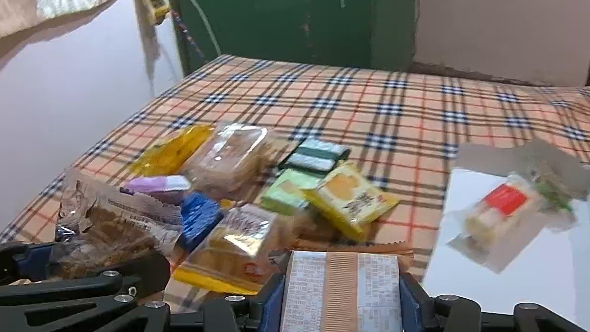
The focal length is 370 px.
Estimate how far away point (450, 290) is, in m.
0.271
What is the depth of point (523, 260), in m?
0.292
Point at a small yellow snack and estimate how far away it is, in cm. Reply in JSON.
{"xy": [345, 196], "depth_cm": 32.5}
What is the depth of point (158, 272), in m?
0.152
